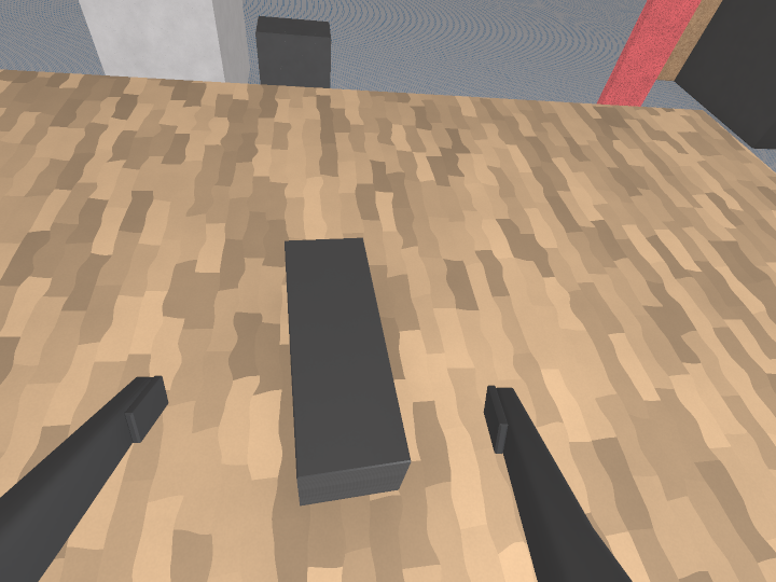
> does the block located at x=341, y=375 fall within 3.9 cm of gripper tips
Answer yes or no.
Yes
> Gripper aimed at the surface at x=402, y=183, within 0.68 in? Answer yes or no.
No
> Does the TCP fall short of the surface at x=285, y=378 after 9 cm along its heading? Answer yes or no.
No
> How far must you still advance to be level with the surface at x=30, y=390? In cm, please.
2.8
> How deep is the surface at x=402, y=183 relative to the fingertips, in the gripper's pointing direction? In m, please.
0.170
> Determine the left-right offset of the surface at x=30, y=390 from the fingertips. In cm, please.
left 11.1
